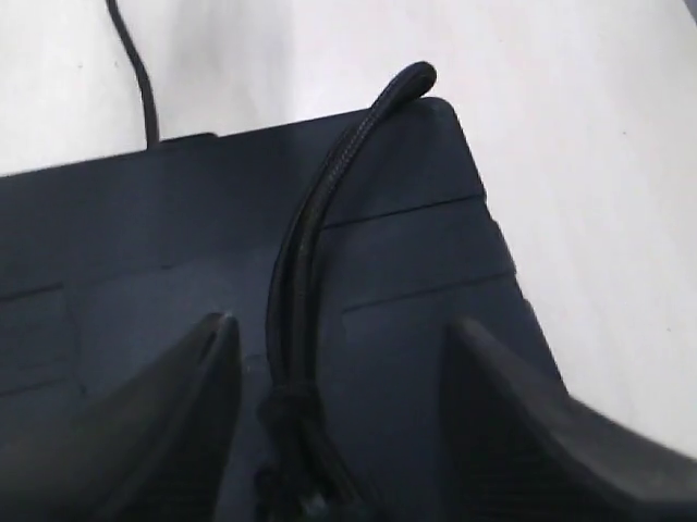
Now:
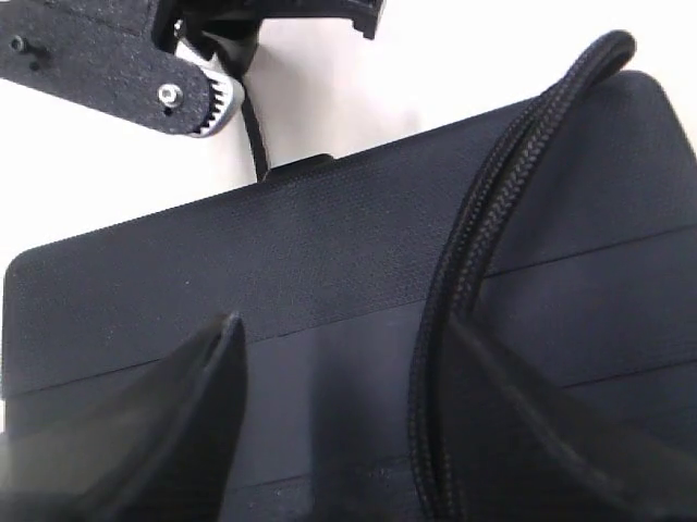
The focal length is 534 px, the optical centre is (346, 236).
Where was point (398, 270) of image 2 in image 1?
[264, 221]
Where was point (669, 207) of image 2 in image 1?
[452, 187]
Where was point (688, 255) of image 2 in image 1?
[463, 217]
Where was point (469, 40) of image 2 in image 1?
[329, 76]
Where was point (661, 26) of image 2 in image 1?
[464, 84]
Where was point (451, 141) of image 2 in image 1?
[310, 132]
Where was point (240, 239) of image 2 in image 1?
[130, 194]
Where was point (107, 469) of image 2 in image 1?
on the gripper
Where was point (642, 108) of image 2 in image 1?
[439, 122]
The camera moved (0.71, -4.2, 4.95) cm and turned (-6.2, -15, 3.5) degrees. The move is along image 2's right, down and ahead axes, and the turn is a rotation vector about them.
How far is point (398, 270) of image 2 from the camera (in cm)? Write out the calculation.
In image 1: (264, 221)
Lens distortion: small
With the camera's turn undone = (264, 221) rotated by (6.2, 15, -3.5) degrees = (402, 164)
Disparity in y = 164 - 270 = -106 px
Pixels from centre = 164 - 236 = -72 px
Depth = (focal length * move down - pixels from centre * move ahead) / disparity = (534 * (-4.2) - (-72) * 4.95) / (-106) = (-2242.8 - (-356.4)) / (-106) = -1886.4 / (-106) = 17.8 cm
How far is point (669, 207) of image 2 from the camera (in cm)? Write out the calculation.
In image 1: (452, 187)
Lens distortion: small
With the camera's turn undone = (452, 187) rotated by (6.2, 15, -3.5) degrees = (607, 108)
Disparity in y = 108 - 207 = -99 px
Pixels from centre = 108 - 236 = -128 px
Depth = (focal length * move down - pixels from centre * move ahead) / disparity = (534 * (-4.2) - (-128) * 4.95) / (-99) = (-2242.8 - (-633.6)) / (-99) = -1609.2 / (-99) = 16.3 cm
